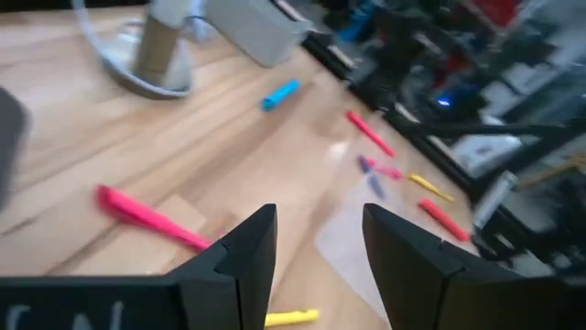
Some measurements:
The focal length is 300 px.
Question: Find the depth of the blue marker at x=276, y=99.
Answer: approx. 46.0 cm

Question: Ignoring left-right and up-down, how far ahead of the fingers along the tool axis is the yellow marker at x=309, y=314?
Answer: approx. 11.6 cm

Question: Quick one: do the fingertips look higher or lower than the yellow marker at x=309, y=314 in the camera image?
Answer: higher

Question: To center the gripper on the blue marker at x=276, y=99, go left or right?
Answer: left

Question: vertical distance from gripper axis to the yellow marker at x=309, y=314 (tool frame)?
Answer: down 16.7 cm

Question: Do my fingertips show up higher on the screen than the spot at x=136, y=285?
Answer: yes

